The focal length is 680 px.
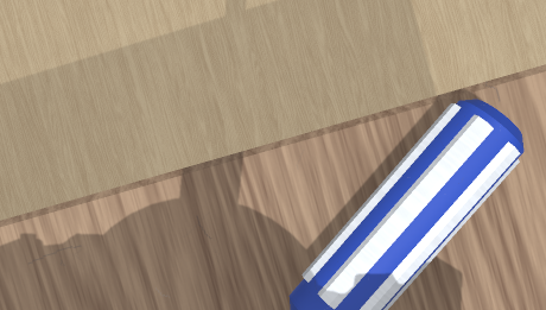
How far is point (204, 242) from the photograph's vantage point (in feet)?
0.670

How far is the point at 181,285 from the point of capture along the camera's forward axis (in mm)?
205

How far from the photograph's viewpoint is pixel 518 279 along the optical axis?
0.201 m

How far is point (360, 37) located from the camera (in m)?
1.128

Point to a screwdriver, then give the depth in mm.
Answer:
[379,253], 179 mm

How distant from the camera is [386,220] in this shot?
0.180 meters

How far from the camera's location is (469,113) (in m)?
0.182

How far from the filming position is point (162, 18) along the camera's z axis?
113.7 cm

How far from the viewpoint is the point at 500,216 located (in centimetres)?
20.1
